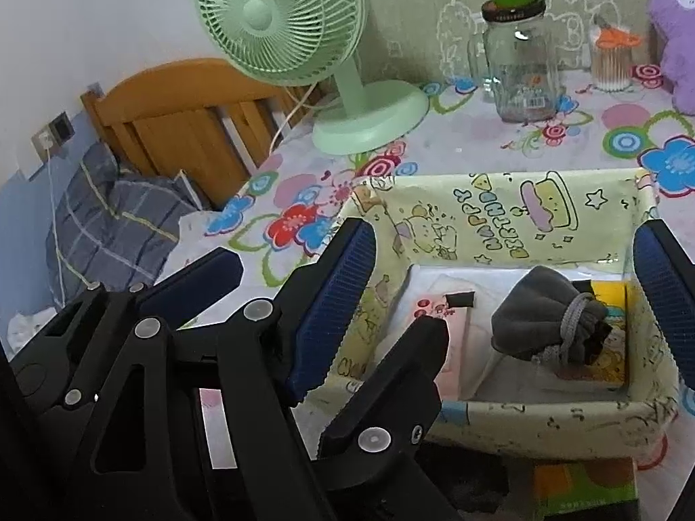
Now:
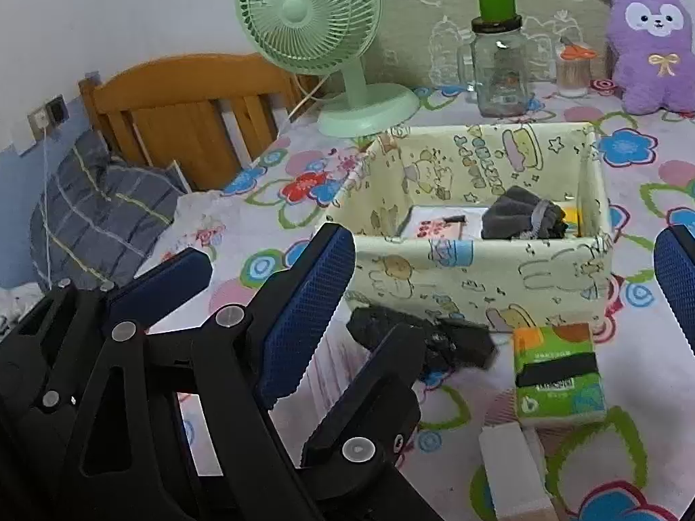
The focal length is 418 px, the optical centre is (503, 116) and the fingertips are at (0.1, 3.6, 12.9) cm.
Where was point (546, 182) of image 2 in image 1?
[583, 243]
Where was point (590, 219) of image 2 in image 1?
[643, 329]
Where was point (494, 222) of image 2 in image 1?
[508, 332]
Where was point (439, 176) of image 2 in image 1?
[440, 235]
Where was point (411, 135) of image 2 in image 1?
[397, 188]
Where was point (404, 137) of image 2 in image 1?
[388, 190]
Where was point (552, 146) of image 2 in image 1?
[590, 201]
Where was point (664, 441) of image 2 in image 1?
out of view
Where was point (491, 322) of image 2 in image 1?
[505, 455]
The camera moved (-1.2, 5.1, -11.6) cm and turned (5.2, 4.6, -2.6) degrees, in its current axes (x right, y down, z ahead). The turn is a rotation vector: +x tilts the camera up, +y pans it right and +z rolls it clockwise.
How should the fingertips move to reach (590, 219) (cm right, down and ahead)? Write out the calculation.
Match in image 1: (643, 329)
Lens distortion: too large to triangulate
Depth by eye ≈ 28.0 cm
Right of the camera ≈ 6.0 cm
Down from the camera ≈ 7.1 cm
Offset = (right, down, depth) - fingertips = (6.0, 7.1, 28.0) - (0.1, 3.6, 12.9) = (5.9, 3.5, 15.1) cm
Is that point where the fingertips would close? no
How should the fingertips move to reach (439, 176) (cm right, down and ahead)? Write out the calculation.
Match in image 1: (440, 235)
Lens distortion: small
Corrected for the turn = (440, 235) rotated by (-5.2, -4.6, 2.6) degrees = (396, 276)
Shift in y = 276 - 176 = 100 px
Pixels from centre = 276 - 116 = 160 px
Depth = (focal length · move down - pixels from centre · move ahead) / shift = (418 · 5.1 - 160 · (-11.6)) / 100 = (2131.8 - (-1856)) / 100 = 3987.8 / 100 = 39.9 cm
Right of the camera = (x - centre x) · depth / focal length = (439 - 503) · 39.9 / 418 = -6.1 cm
Down from the camera = (y - centre y) · depth / focal length = (176 - 116) · 39.9 / 418 = 5.7 cm
Offset = (right, down, depth) - fingertips = (-6.1, 5.7, 39.9) - (0.1, 3.6, 12.9) = (-6.2, 2.1, 27.0) cm
Is that point where the fingertips would close? no
